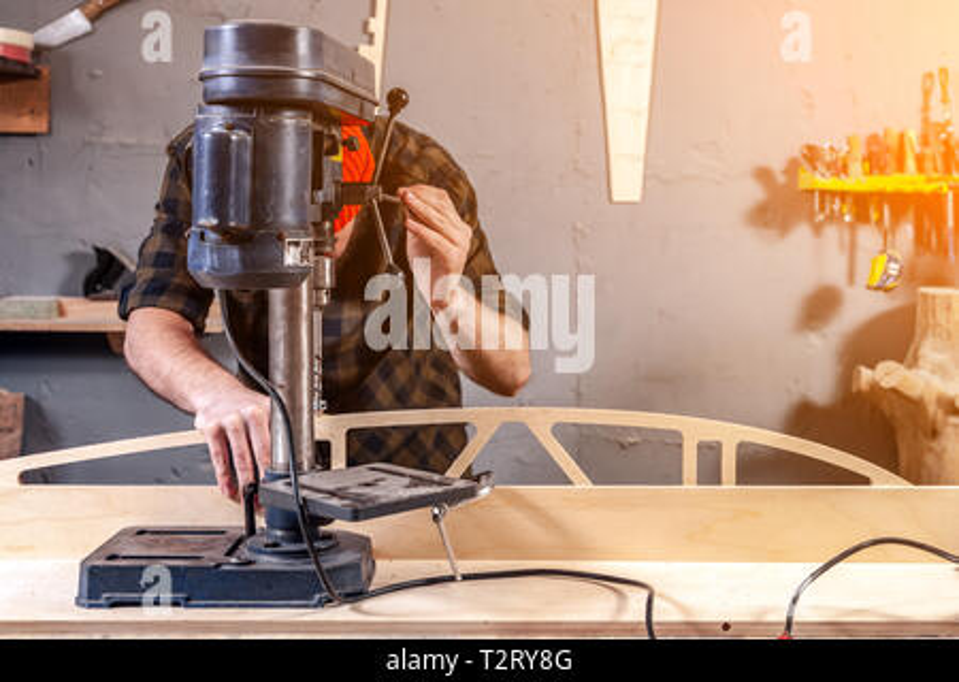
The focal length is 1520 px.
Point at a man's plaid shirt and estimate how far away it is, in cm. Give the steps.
Pixel: (346, 307)
Edge pixels: (163, 201), (461, 388)
Apparent size = sqrt((461 - 163)^2 + (388 - 201)^2) = 352 px
Physical size ≈ 48.8 cm
Distance from the camera = focal length * physical size / apparent size = 1520 * 48.8 / 352 = 210.7 cm
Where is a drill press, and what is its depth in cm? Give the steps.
Pixel: (295, 265)
Edge pixels: (261, 606), (290, 26)
Apparent size = sqrt((290 - 261)^2 + (606 - 26)^2) = 581 px
Physical size ≈ 56.2 cm
Distance from the camera = focal length * physical size / apparent size = 1520 * 56.2 / 581 = 147.0 cm
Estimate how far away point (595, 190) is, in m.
2.47
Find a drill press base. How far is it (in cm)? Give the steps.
Pixel: (216, 572)
Edge pixels: (82, 572), (374, 570)
Apparent size = sqrt((374 - 82)^2 + (572 - 570)^2) = 292 px
Physical size ≈ 28.6 cm
Distance from the camera = focal length * physical size / apparent size = 1520 * 28.6 / 292 = 148.9 cm
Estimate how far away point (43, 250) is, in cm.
239.4
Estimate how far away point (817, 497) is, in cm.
168.0
